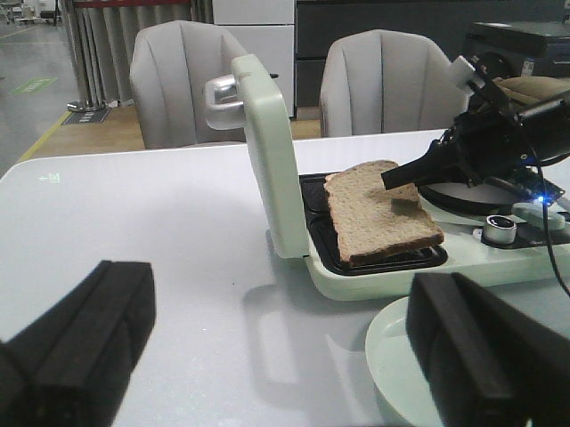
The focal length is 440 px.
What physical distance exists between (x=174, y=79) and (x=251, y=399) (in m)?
1.482

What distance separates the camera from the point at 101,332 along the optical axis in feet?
0.257

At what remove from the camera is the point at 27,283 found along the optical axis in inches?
20.66

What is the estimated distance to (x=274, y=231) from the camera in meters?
0.406

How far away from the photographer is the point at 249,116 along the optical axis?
1.198ft

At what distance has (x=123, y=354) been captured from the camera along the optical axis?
0.278ft

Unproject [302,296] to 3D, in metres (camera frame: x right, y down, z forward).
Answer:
(0.019, 0.118, 0.499)

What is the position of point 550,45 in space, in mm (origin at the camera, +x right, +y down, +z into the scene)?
(1135, -635, 1885)

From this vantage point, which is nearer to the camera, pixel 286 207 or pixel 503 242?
pixel 286 207

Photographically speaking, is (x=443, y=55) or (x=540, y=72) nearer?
(x=443, y=55)

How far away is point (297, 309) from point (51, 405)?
0.425 metres

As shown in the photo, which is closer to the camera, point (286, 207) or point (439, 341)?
point (439, 341)

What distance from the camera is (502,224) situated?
1.594 feet

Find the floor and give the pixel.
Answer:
(31, 84)

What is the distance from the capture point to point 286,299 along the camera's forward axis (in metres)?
0.495

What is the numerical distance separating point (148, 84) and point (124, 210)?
39.69 inches

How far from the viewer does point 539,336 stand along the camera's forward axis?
7.5cm

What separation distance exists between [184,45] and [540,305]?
1.540 m
